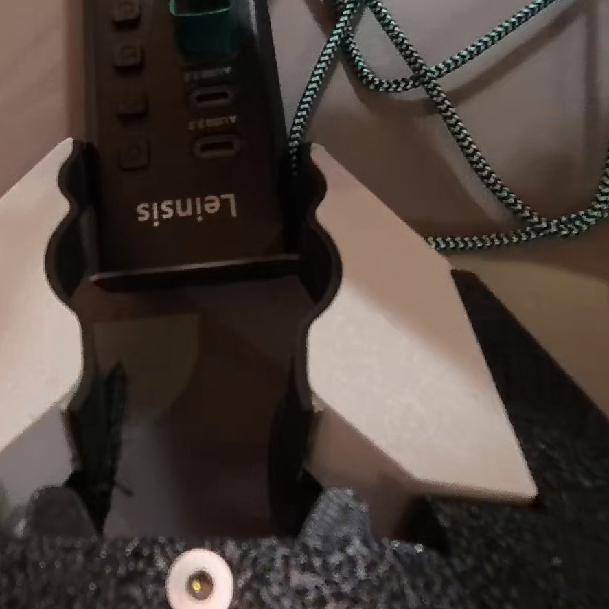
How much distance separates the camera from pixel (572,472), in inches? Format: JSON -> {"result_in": 3.0}
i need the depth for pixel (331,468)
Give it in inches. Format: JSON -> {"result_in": 3.1}
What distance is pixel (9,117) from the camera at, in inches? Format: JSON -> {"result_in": 5.8}
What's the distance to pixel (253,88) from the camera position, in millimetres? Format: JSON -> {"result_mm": 128}
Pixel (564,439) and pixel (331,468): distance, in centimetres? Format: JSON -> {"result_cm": 2.8}
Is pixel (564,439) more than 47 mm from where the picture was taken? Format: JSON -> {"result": true}
